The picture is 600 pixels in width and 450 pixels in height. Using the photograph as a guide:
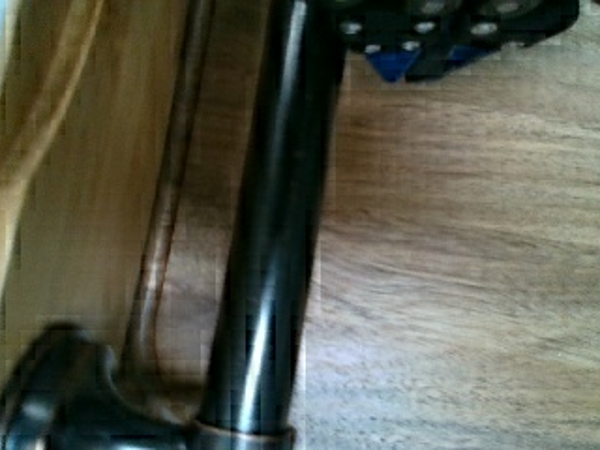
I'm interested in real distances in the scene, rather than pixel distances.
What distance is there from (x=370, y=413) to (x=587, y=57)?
151 mm

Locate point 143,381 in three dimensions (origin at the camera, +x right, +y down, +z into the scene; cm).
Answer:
(-5.5, 5.5, 20.2)

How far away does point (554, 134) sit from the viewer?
21.1cm

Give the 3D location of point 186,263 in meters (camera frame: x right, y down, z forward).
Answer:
(-0.041, 0.014, 0.206)

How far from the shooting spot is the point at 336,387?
20.0cm

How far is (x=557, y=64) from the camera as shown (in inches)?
8.46

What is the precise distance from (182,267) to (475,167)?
4.38 inches

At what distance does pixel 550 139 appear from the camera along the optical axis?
0.211m

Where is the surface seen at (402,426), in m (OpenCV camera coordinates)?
(0.035, 0.068, 0.197)

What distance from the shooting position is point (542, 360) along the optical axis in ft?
0.657

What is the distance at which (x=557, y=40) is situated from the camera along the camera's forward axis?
0.216 meters

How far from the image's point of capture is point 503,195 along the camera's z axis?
208 mm

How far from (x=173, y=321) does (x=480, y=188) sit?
12.0 cm

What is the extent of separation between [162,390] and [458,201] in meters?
0.124

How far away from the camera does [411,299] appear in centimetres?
20.4

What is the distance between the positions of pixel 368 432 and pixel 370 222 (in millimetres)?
72

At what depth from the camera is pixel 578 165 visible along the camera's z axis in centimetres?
21.0

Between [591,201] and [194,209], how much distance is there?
14.2cm
